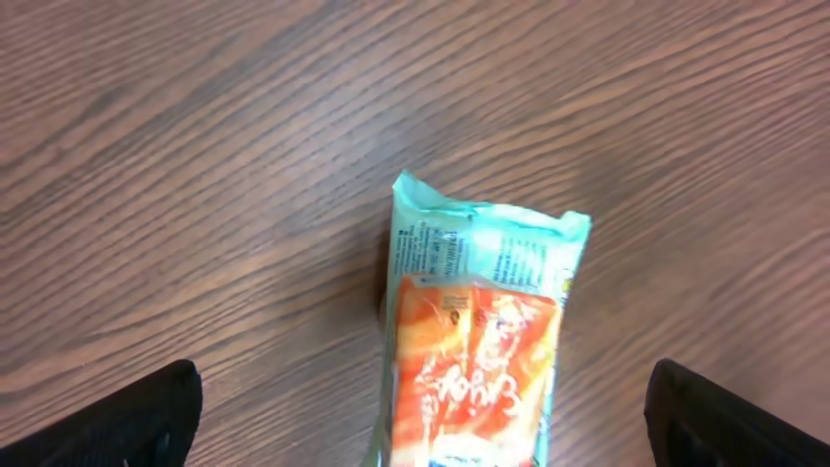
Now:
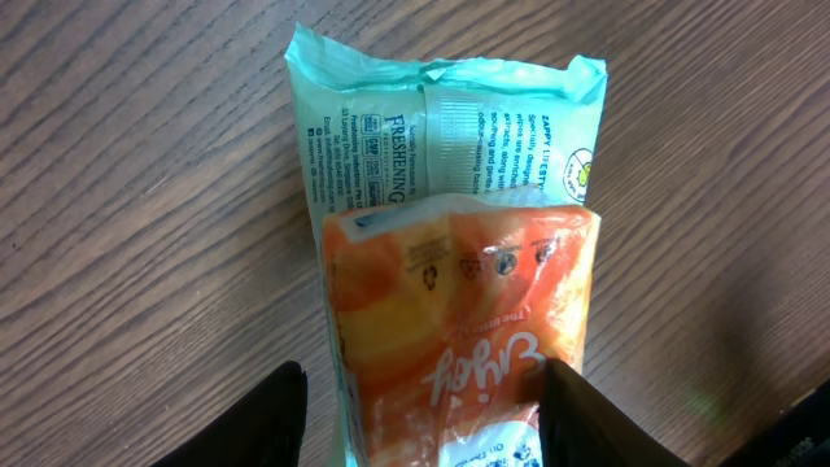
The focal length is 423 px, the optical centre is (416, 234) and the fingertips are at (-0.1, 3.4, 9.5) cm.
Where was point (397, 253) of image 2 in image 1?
[438, 298]
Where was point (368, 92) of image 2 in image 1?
[438, 214]
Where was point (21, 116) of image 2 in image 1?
[193, 184]
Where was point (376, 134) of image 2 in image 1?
[439, 240]
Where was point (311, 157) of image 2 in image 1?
[398, 247]
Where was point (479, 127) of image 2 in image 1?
[501, 245]
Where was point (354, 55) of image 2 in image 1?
[434, 193]
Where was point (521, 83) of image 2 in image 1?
[531, 222]
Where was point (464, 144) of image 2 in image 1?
[491, 254]
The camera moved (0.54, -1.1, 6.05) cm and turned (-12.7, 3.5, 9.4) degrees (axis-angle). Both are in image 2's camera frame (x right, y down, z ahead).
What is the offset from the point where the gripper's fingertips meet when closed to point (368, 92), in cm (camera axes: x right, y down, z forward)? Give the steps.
Match in image 1: (438, 214)
Lens distortion: small
Without the rotation = (438, 214) rotated by (12.7, -3.5, -9.4) degrees = (401, 117)
Parallax in x = 401 - 368 = 33 px
Pixels from centre = 401 - 416 = -15 px
Depth = (focal length * move right - pixels from centre * move ahead) / parallax = (423 * 0.54 - (-15) * 6.05) / 33 = (228.42 - (-90.75)) / 33 = 319.17 / 33 = 9.7 cm
Right of the camera = (x - centre x) * depth / focal length = (368 - 416) * 9.7 / 423 = -1.1 cm
Down from the camera = (y - centre y) * depth / focal length = (92 - 234) * 9.7 / 423 = -3.3 cm
From the fingertips = (right, down, depth) - fingertips = (-1.1, -3.3, 9.7) - (-0.1, 3.4, 9.5) = (-1.0, -6.7, 0.2) cm
Between the fingers? no
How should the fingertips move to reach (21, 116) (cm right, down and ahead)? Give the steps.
Match in image 1: (193, 184)
Lens distortion: small
Without the rotation = (193, 184) rotated by (12.7, -3.5, -9.4) degrees = (134, 125)
Parallax in x = 134 - 21 = 113 px
Pixels from centre = 134 - 416 = -282 px
Depth = (focal length * move right - pixels from centre * move ahead) / parallax = (423 * 0.54 - (-282) * 6.05) / 113 = (228.42 - (-1706.1)) / 113 = 1934.52 / 113 = 17.1 cm
Right of the camera: about -16.2 cm
Down from the camera: about -4.9 cm
From the fingertips = (right, down, depth) - fingertips = (-16.2, -4.9, 17.1) - (-0.1, 3.4, 9.5) = (-16.1, -8.3, 7.6) cm
Between the fingers? no
